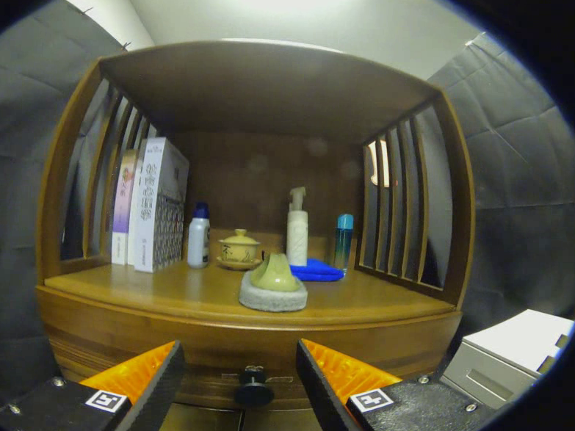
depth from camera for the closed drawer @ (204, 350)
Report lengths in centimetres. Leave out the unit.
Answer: 18.1
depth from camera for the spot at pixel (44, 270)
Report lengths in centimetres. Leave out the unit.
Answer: 16.5
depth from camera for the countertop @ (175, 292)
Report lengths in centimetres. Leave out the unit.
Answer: 24.4
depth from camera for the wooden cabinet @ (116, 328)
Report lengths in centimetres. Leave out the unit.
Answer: 16.8
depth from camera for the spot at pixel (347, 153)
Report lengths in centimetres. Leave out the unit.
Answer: 61.0
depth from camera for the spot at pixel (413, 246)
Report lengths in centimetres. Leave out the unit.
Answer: 37.6
